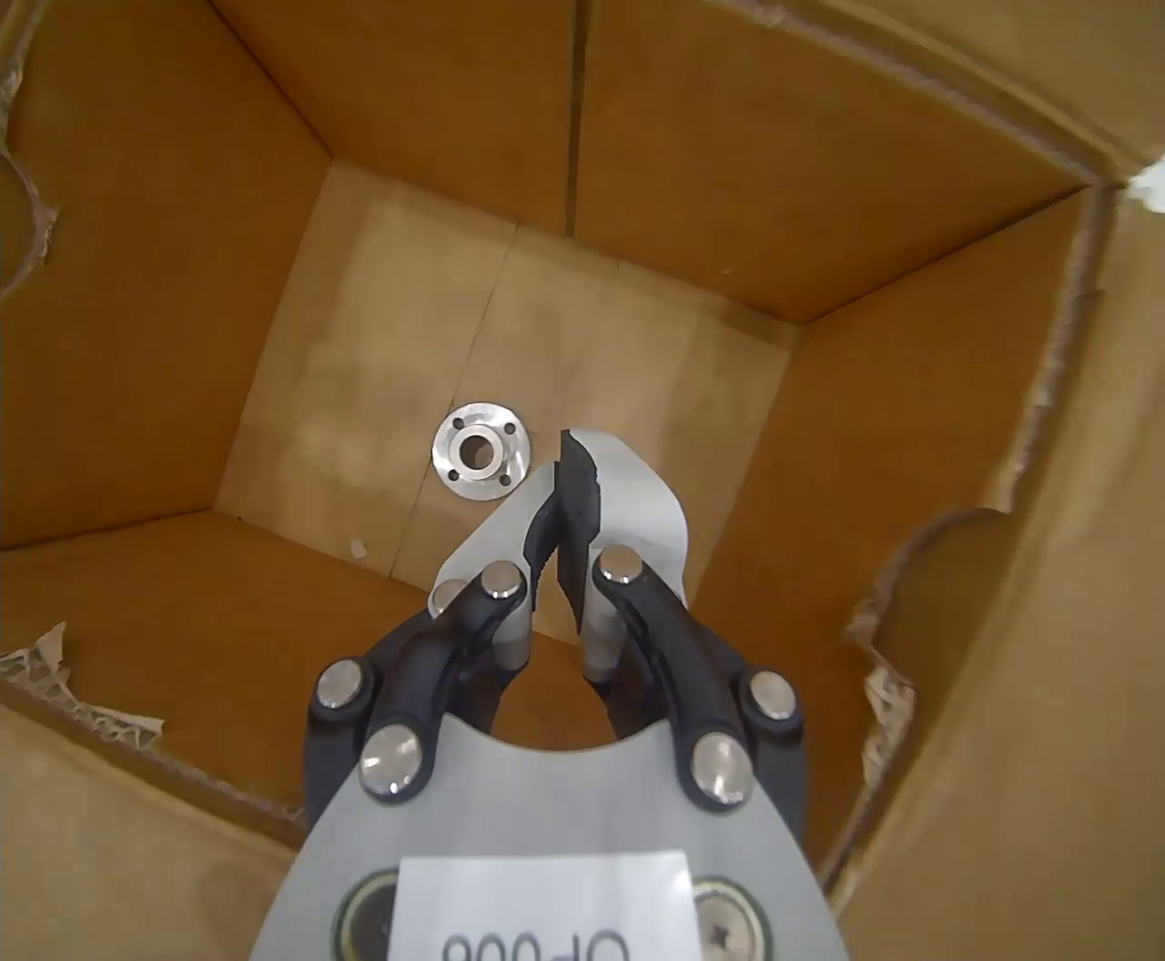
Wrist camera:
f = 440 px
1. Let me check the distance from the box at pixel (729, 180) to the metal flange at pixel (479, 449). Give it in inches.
6.7 in
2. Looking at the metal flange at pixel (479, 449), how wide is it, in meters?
0.055 m
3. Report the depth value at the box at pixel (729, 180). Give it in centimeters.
15.2 cm
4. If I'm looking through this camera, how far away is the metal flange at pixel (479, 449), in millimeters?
246 mm
